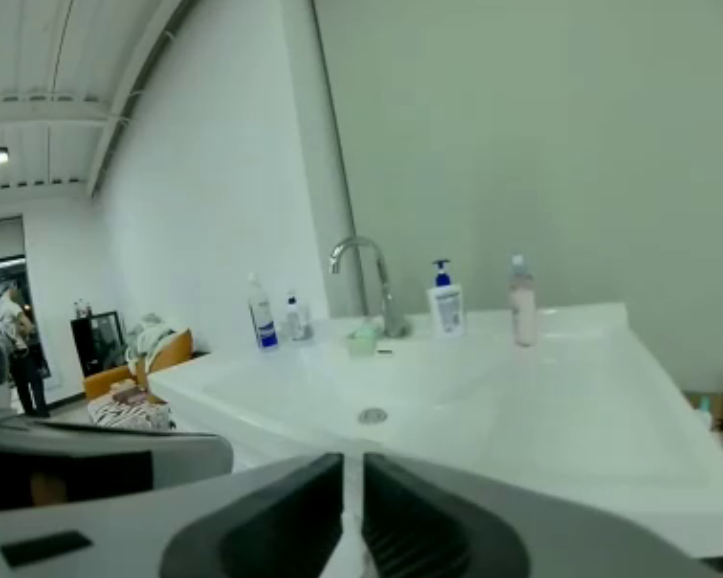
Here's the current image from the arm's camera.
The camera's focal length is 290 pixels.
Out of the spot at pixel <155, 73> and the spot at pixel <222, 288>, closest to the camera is the spot at pixel <222, 288>.
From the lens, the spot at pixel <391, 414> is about 1.9 feet away.
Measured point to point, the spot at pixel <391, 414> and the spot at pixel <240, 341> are 2.9 feet apart.
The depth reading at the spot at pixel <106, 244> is 8.8 feet.
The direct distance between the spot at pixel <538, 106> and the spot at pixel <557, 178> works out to 0.7 feet.
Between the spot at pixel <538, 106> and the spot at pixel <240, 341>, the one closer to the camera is the spot at pixel <538, 106>.
